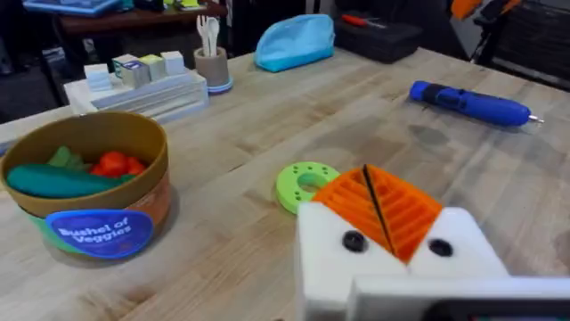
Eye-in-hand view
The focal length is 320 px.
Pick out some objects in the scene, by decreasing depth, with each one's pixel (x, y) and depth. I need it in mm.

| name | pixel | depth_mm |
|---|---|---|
| black tool case | [392, 43] | 761 |
| light blue pouch | [306, 38] | 735 |
| white plastic fork | [201, 20] | 605 |
| brown cup | [215, 69] | 589 |
| blue electric screwdriver | [496, 111] | 569 |
| white box | [174, 61] | 534 |
| white box | [157, 65] | 517 |
| white box | [118, 61] | 502 |
| white box | [134, 74] | 488 |
| white box | [97, 78] | 470 |
| green ring | [289, 193] | 387 |
| brown cup | [90, 135] | 354 |
| red toy vegetable | [135, 167] | 350 |
| red toy vegetable | [114, 163] | 334 |
| green ring | [45, 230] | 277 |
| teal toy vegetable | [41, 180] | 256 |

